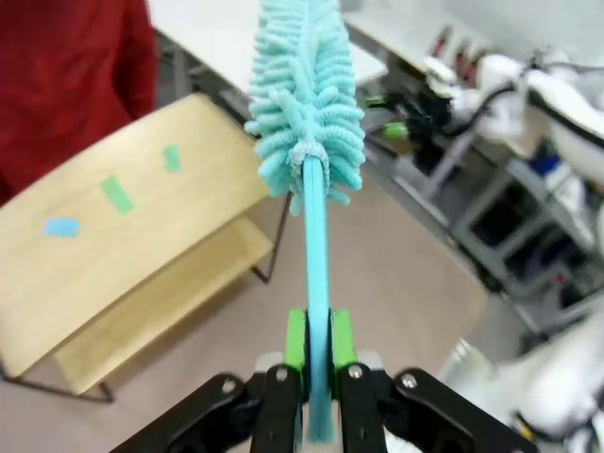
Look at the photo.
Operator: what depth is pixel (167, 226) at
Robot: 343 mm.
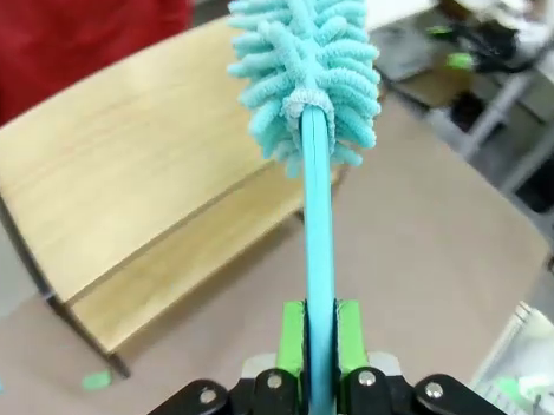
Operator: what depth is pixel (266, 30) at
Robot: 153 mm.
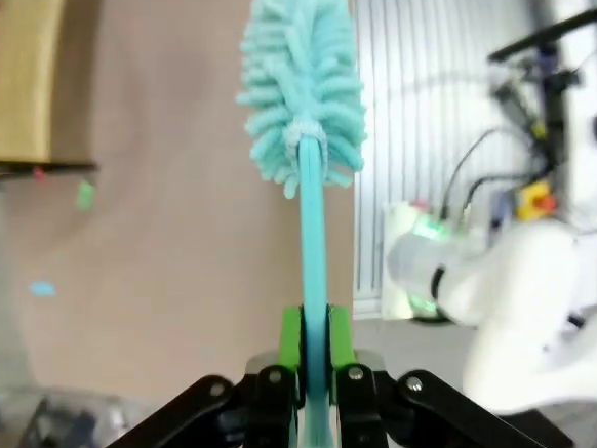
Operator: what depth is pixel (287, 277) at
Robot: 568 mm.
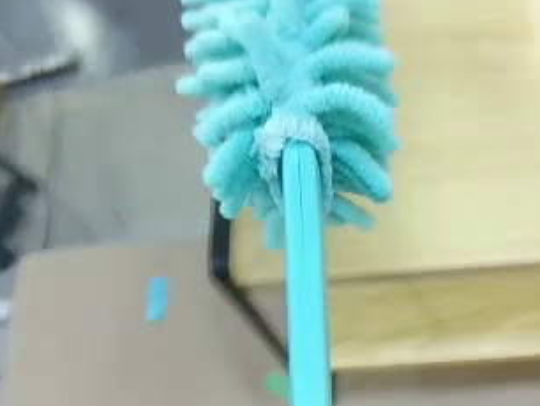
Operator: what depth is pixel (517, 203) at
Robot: 304 mm.
